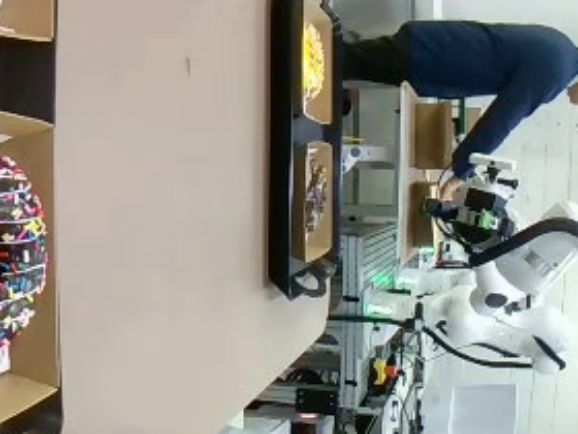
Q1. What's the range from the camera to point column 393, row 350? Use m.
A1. 2.80 meters

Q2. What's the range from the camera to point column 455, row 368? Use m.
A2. 2.80 meters

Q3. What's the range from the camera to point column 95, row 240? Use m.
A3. 0.49 meters

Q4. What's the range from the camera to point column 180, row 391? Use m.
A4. 0.63 meters

